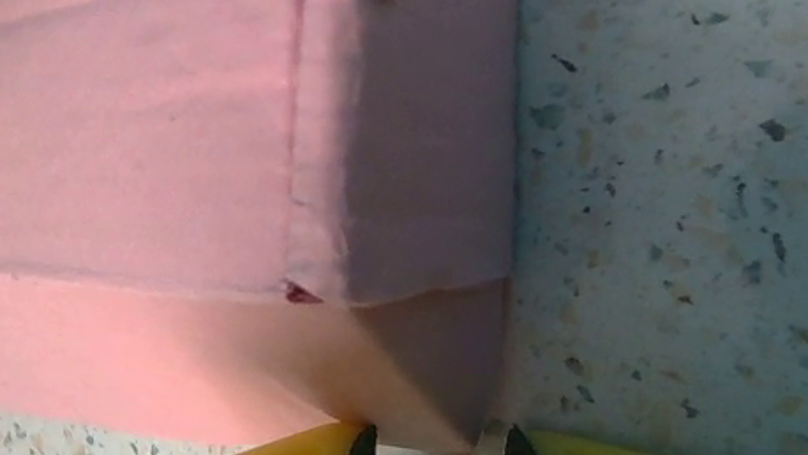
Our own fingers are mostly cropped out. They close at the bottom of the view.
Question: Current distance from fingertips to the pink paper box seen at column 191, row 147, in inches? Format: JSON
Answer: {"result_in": 2.1}

